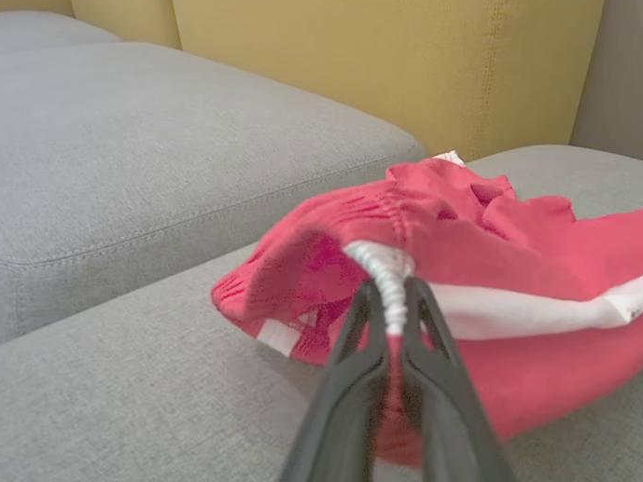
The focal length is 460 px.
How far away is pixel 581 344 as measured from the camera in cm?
15.2

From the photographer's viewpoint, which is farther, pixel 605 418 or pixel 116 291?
pixel 116 291

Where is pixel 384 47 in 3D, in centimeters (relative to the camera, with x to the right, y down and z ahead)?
(10.2, -31.0, 73.1)

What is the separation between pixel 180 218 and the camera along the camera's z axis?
479 millimetres

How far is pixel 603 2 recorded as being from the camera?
670 millimetres

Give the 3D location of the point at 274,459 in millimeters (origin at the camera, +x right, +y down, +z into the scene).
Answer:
(-18, 86, 181)

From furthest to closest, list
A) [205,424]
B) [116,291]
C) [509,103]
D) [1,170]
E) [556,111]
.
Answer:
[556,111] → [509,103] → [1,170] → [116,291] → [205,424]

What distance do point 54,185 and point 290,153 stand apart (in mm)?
246

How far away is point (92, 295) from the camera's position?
17.19 inches

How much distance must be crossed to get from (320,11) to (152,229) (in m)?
0.572

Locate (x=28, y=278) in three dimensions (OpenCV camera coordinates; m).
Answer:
(-0.249, 0.033, 0.427)

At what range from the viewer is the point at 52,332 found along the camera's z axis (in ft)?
0.926

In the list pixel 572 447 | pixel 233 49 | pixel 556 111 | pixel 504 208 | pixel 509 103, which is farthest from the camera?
pixel 233 49

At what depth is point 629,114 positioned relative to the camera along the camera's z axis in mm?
727

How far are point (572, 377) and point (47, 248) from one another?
437 millimetres

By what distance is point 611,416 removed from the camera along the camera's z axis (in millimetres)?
181

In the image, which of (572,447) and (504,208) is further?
(504,208)

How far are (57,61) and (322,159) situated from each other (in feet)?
2.495

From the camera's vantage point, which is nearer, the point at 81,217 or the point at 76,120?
the point at 81,217

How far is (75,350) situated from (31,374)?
0.073 feet

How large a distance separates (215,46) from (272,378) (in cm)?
119.4

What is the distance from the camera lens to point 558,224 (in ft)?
0.918

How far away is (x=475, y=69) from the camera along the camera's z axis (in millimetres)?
620
